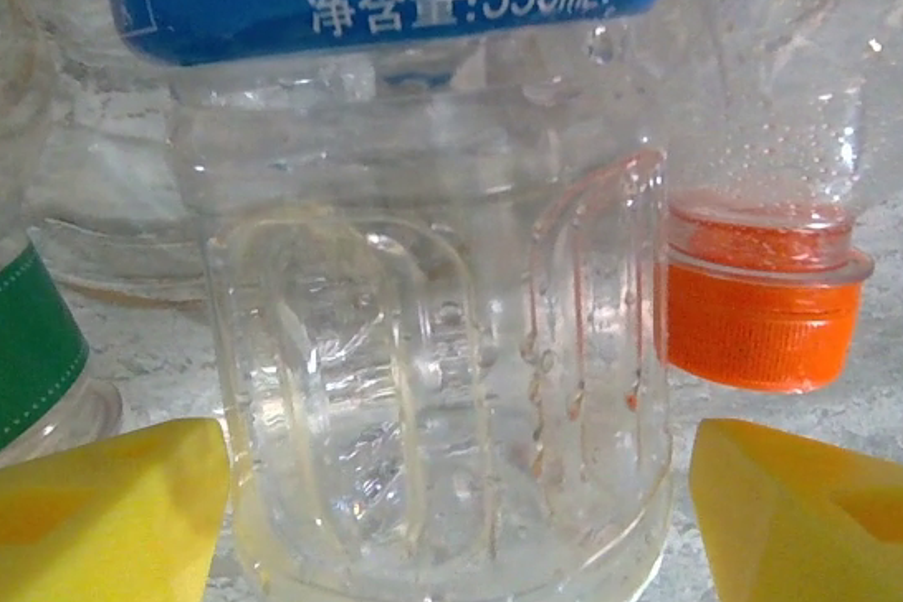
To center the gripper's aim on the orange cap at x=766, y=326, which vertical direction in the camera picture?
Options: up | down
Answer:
up
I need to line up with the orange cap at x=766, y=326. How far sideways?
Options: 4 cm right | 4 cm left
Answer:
4 cm right
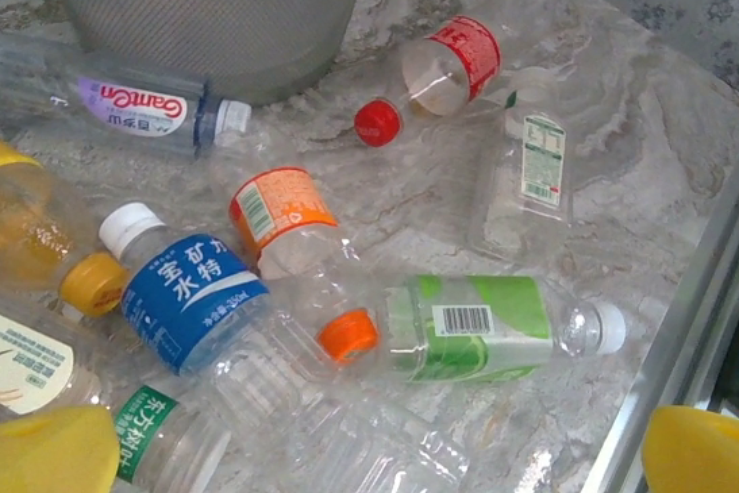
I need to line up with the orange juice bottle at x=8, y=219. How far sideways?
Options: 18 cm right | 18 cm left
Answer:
18 cm left
